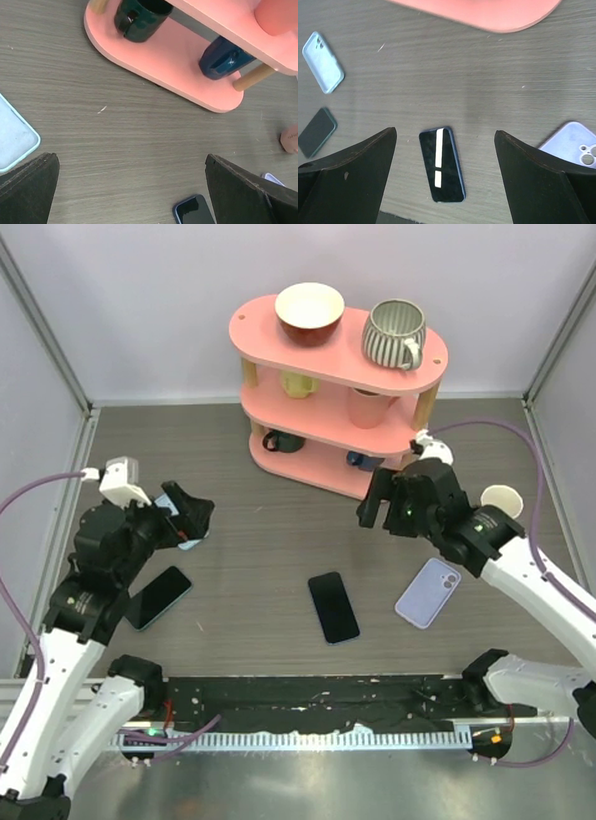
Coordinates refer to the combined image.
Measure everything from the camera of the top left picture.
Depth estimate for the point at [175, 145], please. 49.0 centimeters
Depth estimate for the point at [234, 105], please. 58.1 centimeters
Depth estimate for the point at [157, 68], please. 50.9 centimeters
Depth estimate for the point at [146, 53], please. 51.0 centimeters
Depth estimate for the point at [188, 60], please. 56.5 centimeters
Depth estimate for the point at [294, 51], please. 45.2 centimeters
